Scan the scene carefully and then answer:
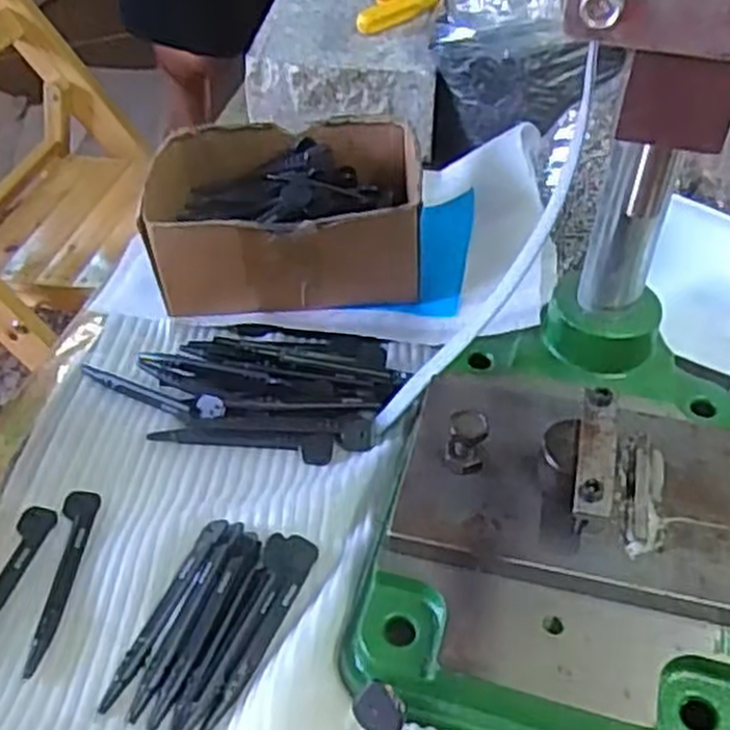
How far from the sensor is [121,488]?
41.9 centimetres

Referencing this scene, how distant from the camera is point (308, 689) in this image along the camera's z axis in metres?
0.34

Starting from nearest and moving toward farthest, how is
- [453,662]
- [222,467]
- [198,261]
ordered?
[453,662] → [222,467] → [198,261]

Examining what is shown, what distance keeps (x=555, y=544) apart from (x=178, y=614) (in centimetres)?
16.6

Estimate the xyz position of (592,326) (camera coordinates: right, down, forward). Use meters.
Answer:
(0.118, -0.020, 0.431)

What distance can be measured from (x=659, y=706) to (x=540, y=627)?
0.170ft

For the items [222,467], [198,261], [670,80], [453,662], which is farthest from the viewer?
[198,261]

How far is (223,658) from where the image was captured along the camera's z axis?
1.136ft

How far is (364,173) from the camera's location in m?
0.56

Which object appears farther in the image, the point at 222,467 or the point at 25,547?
the point at 222,467

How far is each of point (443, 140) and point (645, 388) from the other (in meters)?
0.28

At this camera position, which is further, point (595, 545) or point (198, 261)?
point (198, 261)

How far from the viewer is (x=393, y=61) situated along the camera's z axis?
0.59 metres

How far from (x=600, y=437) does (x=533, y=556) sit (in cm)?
5.8

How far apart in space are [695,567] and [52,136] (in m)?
0.99

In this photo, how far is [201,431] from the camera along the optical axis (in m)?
0.44

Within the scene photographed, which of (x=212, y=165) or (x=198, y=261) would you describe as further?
(x=212, y=165)

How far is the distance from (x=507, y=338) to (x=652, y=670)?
0.20 metres

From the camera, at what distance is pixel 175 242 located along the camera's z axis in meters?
0.46

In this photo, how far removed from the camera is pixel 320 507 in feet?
1.32

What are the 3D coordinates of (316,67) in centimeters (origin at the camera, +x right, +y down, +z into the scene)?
(-3.4, -20.9, 58.4)

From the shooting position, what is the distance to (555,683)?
312mm

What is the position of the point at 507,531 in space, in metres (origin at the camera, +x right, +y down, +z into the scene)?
(0.060, 0.070, 0.347)
